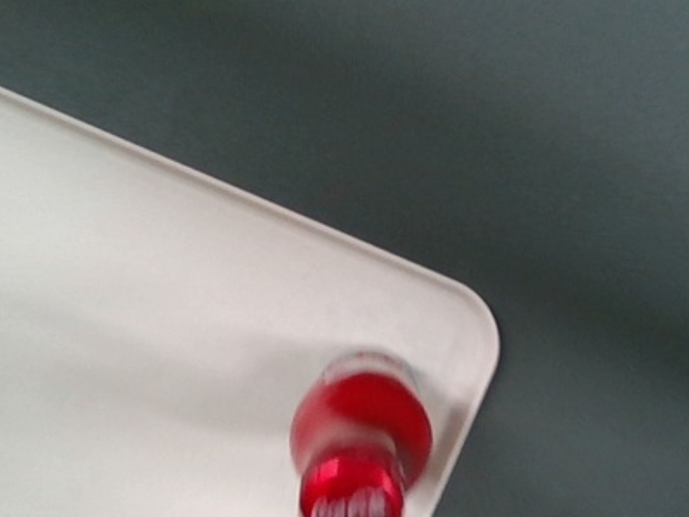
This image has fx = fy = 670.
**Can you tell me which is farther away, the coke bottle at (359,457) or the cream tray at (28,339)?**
The cream tray

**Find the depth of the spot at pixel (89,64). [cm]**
36.0 cm

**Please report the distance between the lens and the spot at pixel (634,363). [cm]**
34.3 cm

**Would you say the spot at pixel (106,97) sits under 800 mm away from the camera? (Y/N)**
Y

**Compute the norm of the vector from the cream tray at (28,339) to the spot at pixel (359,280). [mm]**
175 mm

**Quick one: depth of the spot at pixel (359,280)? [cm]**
34.8 cm

